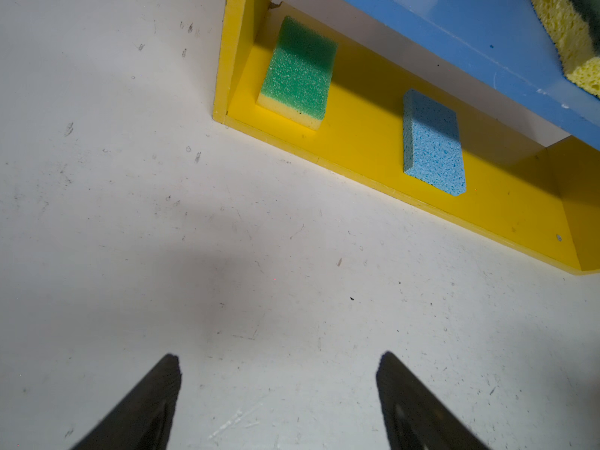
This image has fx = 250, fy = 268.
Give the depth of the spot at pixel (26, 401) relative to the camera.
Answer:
approx. 13.2 cm
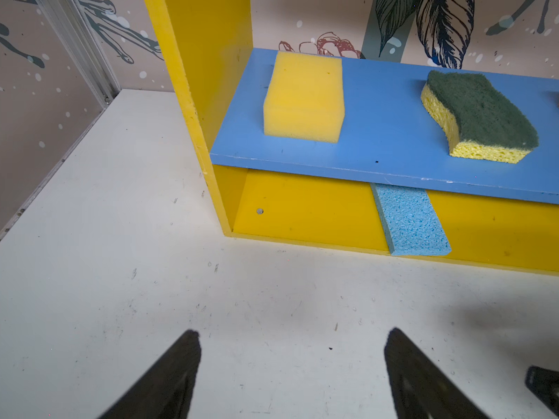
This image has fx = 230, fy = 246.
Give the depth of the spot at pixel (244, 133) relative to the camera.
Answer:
approx. 22.7 cm
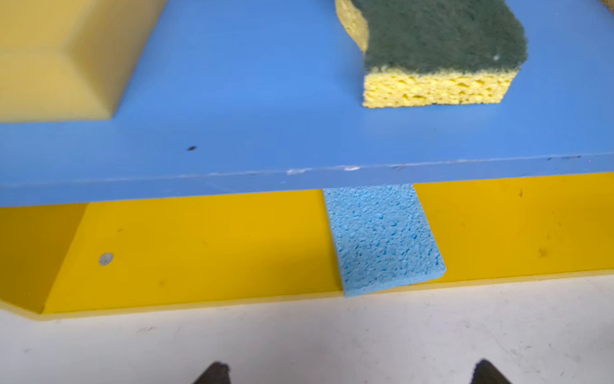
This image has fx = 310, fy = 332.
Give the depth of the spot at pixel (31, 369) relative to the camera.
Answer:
approx. 23.1 cm
